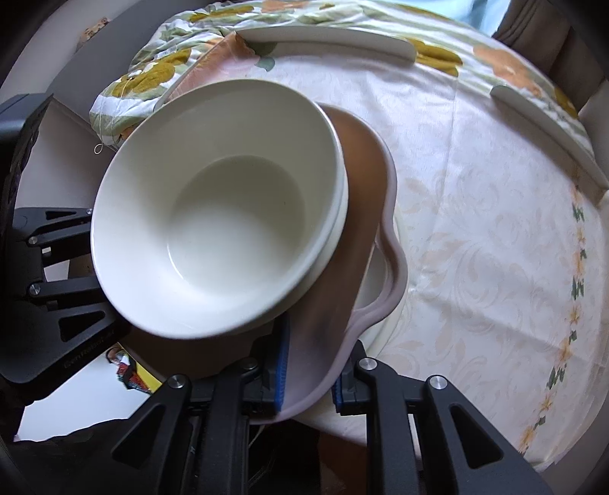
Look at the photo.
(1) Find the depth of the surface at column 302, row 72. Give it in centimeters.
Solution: 21.2 cm
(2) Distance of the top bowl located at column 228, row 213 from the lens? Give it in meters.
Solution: 0.122 m
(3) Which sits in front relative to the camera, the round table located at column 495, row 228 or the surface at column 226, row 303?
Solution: the surface at column 226, row 303
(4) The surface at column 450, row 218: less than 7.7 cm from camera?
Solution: no
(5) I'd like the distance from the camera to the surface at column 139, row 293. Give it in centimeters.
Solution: 8.2 cm
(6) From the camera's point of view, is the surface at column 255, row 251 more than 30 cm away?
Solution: no
